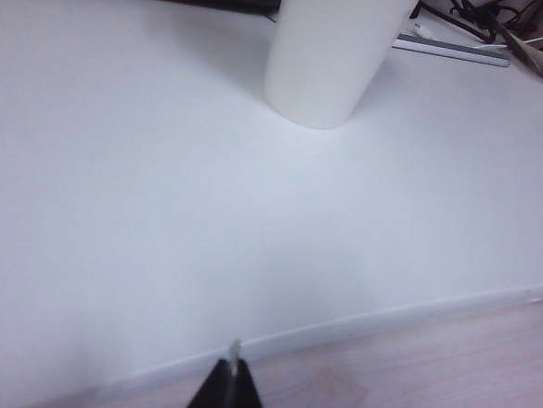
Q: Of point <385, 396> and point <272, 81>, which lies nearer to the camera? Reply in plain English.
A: Point <385, 396>.
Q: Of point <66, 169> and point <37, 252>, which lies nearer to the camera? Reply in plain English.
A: Point <37, 252>.
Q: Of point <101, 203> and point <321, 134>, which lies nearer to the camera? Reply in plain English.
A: Point <101, 203>.
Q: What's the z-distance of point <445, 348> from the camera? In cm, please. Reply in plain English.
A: Somewhere near 20.5 cm.
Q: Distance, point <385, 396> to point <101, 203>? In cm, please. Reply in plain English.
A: Around 15.6 cm.
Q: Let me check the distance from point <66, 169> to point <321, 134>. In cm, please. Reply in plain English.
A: 16.6 cm or so.
